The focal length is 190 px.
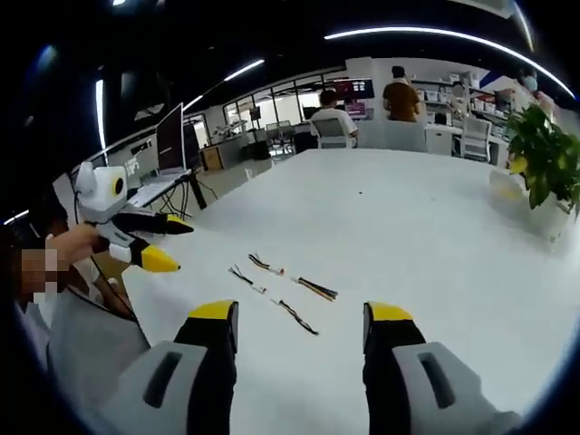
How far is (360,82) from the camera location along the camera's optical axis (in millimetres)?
2658

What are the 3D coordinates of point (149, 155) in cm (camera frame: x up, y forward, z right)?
(200.2, 427.0, -444.9)

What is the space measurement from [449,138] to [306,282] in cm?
308.9

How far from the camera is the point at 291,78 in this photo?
4653mm

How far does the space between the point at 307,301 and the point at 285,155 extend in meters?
4.758

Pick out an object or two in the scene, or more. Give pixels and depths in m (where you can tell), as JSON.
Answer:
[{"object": "plant", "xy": [544, 159]}, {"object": "laptop", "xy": [169, 136], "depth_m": 0.561}, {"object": "table", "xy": [435, 208], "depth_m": 0.398}, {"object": "leads", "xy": [314, 287], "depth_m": 0.289}]

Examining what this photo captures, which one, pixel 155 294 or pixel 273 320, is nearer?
pixel 273 320

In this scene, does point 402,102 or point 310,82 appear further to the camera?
point 310,82

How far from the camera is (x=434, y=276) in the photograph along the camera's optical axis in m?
0.244

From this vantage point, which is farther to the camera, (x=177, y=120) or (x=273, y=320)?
(x=177, y=120)

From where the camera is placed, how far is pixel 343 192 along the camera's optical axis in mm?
561

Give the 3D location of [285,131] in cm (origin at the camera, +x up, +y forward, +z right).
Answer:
(253.2, 498.4, -31.4)

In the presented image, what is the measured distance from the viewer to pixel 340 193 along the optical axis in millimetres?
560

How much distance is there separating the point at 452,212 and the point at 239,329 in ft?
1.737

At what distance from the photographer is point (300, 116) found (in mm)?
5135

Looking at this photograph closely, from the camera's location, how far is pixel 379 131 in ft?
3.684

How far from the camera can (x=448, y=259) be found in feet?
0.856

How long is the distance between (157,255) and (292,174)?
676 millimetres
